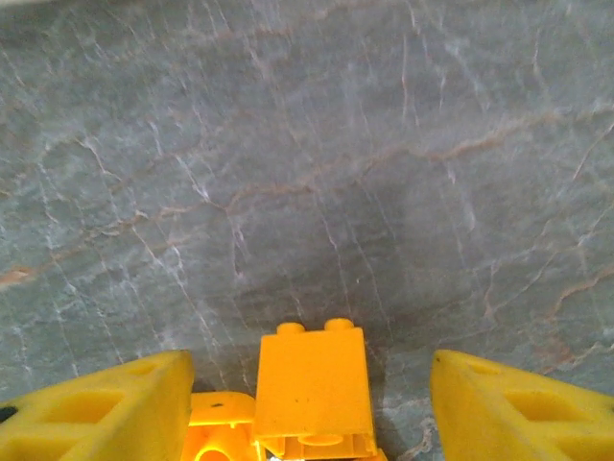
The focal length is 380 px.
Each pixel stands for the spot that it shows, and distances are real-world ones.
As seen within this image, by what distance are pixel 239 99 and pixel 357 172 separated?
0.048m

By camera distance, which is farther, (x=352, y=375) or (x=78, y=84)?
(x=78, y=84)

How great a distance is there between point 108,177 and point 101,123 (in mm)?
20

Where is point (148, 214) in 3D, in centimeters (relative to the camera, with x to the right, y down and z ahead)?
(-5.8, -0.5, 13.4)

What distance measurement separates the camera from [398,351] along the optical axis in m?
0.123

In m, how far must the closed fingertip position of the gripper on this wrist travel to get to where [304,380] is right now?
0.013

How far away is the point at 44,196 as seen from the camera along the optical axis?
139mm

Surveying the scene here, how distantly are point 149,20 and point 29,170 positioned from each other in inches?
2.81

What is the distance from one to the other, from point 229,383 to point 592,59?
0.516ft

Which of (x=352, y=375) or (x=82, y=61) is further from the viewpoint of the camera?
(x=82, y=61)

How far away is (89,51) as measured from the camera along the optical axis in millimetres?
136

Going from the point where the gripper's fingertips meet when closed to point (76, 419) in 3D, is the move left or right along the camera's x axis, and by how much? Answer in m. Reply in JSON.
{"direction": "left", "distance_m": 0.045}

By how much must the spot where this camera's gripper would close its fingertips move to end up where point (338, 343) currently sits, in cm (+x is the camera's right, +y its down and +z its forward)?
(0.7, -0.2, 1.5)

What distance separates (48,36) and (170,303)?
109mm

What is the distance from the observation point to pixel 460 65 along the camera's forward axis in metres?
0.119

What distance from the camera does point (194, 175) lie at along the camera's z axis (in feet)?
0.430

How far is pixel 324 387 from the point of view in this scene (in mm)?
102

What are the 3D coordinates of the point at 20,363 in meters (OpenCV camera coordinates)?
(-0.111, 0.052, 0.141)

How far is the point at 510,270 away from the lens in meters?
0.118

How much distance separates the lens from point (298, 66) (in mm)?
126

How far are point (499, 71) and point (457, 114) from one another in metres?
0.018

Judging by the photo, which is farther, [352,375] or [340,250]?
[340,250]

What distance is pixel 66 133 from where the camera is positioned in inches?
5.41

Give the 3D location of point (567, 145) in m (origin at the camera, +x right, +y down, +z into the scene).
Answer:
(0.080, -0.025, 0.115)

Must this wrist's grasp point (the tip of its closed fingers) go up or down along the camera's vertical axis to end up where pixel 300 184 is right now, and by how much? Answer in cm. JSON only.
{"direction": "up", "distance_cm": 4.9}
